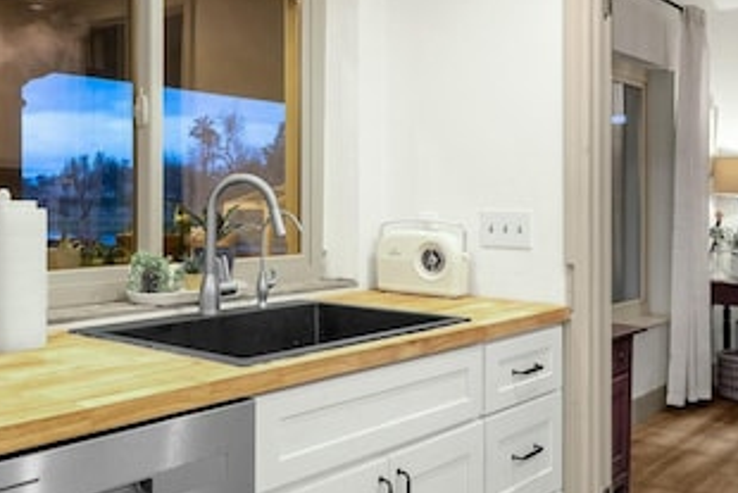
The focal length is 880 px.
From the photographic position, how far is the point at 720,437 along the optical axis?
15.3ft

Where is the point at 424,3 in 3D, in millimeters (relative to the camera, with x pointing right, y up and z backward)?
(175, 781, -2846)

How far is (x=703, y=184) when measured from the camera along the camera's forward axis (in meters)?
5.14

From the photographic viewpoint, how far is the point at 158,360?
1.66m

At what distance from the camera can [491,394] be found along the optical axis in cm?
228

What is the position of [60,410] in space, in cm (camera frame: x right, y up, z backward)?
(-45, -24, -124)

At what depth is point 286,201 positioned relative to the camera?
2.90 m

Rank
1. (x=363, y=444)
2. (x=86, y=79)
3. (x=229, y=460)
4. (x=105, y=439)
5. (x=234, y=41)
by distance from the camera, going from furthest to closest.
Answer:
1. (x=234, y=41)
2. (x=86, y=79)
3. (x=363, y=444)
4. (x=229, y=460)
5. (x=105, y=439)

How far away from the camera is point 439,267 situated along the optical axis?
2739 mm

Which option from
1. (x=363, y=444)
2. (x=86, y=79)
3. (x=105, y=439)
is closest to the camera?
(x=105, y=439)

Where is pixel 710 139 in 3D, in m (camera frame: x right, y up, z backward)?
(2.04, 0.66, -5.72)

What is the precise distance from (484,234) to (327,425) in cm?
114

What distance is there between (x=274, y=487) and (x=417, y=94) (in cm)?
158

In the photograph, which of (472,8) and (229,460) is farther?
(472,8)

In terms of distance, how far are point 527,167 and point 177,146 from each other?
103 centimetres

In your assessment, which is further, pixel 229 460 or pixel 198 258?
pixel 198 258

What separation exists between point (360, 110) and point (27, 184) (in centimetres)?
116

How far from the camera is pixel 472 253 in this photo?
2.78 m

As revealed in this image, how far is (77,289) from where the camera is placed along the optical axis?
216 centimetres

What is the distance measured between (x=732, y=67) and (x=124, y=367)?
530 cm

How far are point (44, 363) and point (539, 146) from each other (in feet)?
5.26

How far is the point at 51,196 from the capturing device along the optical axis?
84.6 inches

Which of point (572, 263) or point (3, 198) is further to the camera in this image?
point (572, 263)
